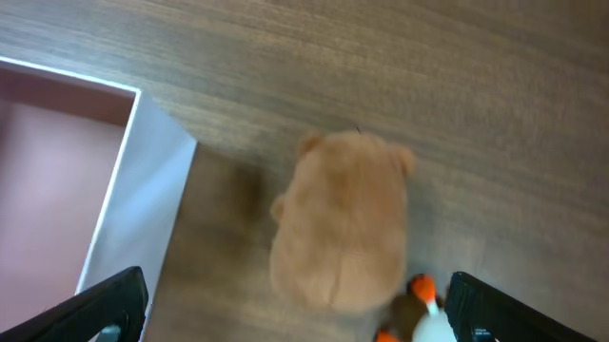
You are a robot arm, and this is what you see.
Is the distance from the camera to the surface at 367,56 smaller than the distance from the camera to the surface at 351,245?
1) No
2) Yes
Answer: 1
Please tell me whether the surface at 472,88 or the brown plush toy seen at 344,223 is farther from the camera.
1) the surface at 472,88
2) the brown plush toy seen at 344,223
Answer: 1
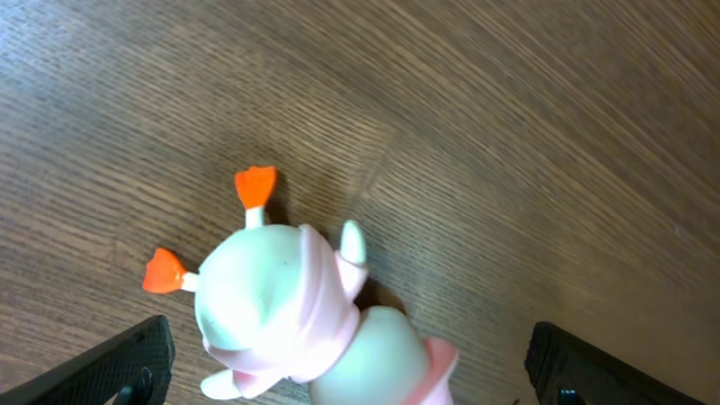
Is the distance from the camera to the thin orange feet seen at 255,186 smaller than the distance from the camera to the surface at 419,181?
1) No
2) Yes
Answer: 2
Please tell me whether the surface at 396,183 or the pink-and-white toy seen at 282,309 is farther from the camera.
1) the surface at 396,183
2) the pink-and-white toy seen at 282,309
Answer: 1
